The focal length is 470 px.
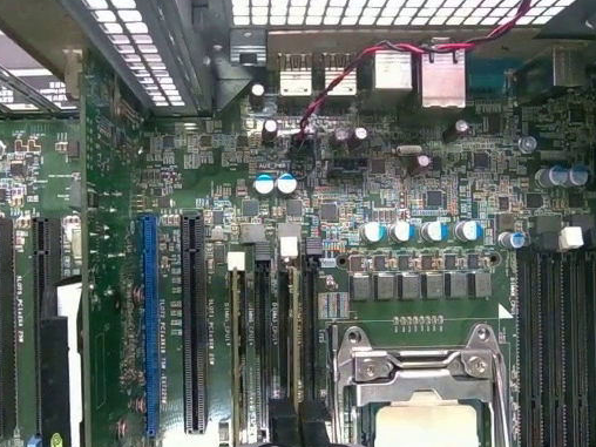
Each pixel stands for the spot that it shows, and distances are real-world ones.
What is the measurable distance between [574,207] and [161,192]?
0.180 m

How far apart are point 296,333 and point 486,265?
0.287ft

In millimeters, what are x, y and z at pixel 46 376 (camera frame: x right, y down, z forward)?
(-69, 42, 122)

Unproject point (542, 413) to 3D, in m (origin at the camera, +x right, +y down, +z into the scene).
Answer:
(0.106, 0.083, 0.204)

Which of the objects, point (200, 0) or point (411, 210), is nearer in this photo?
point (200, 0)

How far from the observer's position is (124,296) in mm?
155

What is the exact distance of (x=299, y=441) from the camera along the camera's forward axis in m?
0.119

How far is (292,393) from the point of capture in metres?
0.193

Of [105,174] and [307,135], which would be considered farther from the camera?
[307,135]

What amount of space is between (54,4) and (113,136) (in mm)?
48

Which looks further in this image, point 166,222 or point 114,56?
point 166,222

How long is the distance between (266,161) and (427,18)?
81 mm

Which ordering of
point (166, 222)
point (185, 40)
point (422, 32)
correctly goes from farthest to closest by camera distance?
point (166, 222), point (422, 32), point (185, 40)

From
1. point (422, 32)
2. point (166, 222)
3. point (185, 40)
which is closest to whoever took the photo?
point (185, 40)

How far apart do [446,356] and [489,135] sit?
9.7cm

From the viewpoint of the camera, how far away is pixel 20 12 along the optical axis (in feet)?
0.347

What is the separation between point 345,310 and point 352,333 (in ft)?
0.034

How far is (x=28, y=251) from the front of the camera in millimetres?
189

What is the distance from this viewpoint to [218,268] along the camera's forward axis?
196 millimetres

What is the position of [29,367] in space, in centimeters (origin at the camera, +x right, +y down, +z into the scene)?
(-11.4, 6.1, 18.6)

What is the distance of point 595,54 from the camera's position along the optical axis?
0.198m

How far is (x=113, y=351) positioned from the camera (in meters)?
0.142

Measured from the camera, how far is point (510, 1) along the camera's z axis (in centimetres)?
15.6
